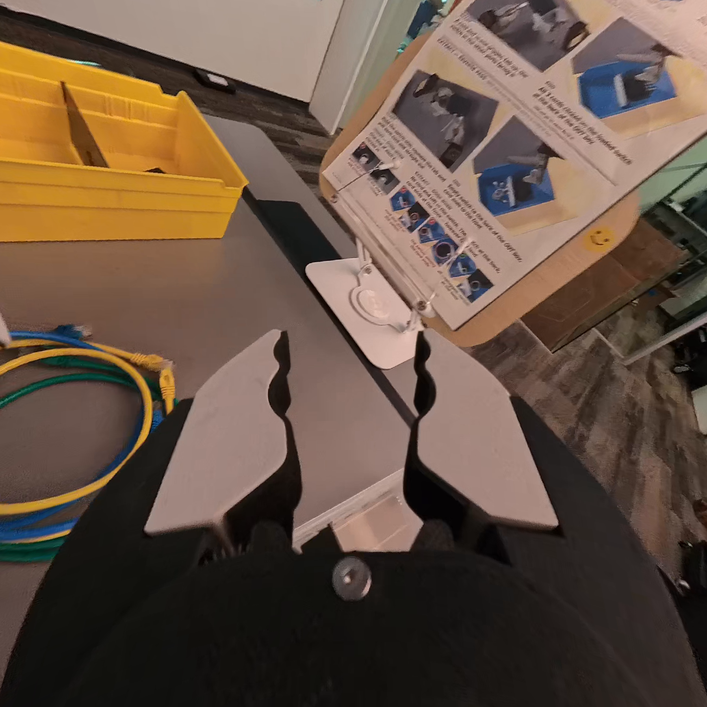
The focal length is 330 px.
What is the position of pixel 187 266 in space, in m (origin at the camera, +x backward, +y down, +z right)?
(-0.437, -0.116, -0.220)

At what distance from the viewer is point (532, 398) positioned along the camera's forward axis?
2.033 meters

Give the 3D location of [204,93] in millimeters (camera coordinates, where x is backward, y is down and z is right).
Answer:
(-2385, -1902, -1080)

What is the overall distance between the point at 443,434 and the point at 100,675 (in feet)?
0.228

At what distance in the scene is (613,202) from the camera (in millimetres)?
307

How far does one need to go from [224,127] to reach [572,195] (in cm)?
69.0

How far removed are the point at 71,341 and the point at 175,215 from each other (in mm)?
206

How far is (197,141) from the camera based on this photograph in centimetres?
48.2

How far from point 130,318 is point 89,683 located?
0.390 metres

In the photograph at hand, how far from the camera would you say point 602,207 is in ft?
1.022

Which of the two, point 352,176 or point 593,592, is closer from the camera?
point 593,592

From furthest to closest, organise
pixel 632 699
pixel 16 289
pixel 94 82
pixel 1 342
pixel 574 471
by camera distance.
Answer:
pixel 94 82 > pixel 16 289 > pixel 1 342 > pixel 574 471 > pixel 632 699

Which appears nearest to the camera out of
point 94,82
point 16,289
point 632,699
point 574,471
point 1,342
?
point 632,699

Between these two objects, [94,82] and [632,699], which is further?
[94,82]

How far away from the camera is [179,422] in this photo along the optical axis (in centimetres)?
8.4

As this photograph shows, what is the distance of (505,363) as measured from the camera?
2.121 meters

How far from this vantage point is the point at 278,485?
7.1 centimetres

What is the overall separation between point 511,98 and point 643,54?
0.111 meters

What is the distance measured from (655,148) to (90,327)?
56.4cm

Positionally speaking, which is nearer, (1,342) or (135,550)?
(135,550)

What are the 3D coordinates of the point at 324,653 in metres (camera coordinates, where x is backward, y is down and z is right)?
(-0.043, 0.039, -0.004)

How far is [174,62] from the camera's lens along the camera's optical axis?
2372 mm

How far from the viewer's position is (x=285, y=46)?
8.784 ft
